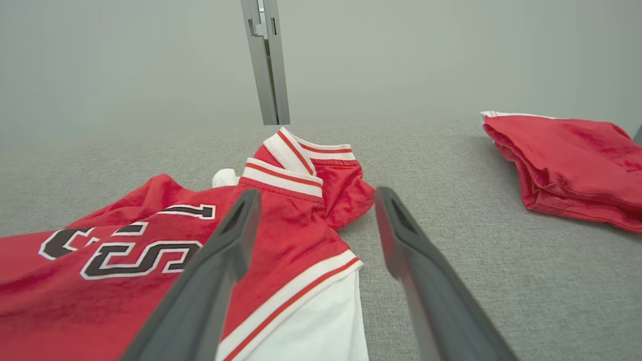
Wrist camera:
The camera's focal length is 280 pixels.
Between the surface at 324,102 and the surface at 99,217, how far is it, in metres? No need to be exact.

roughly 0.60 metres

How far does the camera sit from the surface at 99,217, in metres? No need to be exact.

Roughly 0.23 metres.

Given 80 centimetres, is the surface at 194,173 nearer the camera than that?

Yes.

